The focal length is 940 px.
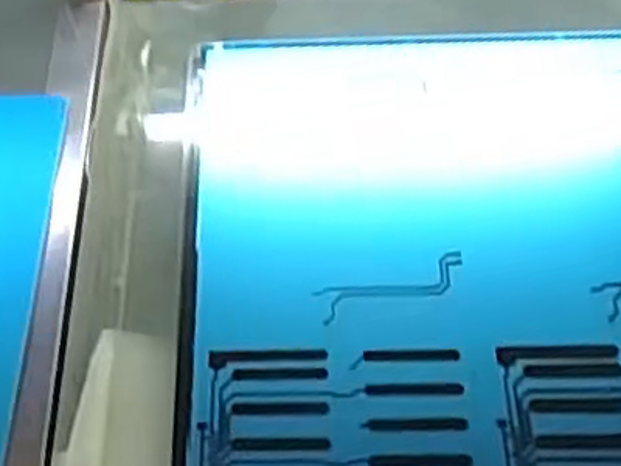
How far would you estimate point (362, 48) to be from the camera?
64.0cm

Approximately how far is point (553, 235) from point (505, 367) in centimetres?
9.1

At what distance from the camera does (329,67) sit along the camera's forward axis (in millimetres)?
630

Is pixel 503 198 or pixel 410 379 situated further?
pixel 503 198

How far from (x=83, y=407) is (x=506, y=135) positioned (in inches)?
12.12

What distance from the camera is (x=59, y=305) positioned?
0.547 metres

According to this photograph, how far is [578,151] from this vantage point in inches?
23.53

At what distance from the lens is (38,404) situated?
0.520 meters

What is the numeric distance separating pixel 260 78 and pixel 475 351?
22.8cm

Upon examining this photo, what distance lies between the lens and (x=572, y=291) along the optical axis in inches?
21.82

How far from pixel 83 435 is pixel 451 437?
0.198 m

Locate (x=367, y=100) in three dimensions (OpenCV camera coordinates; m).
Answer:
(0.037, -0.089, 0.617)

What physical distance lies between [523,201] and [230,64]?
0.700 feet

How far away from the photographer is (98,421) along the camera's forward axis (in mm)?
520

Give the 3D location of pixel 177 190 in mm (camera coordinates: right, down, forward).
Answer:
(-84, -28, 585)

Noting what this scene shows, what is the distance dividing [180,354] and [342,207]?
0.435ft

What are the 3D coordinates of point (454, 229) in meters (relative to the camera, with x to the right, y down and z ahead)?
(0.085, -0.004, 0.571)

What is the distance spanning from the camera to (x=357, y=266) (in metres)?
0.558

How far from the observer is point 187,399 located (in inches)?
20.50
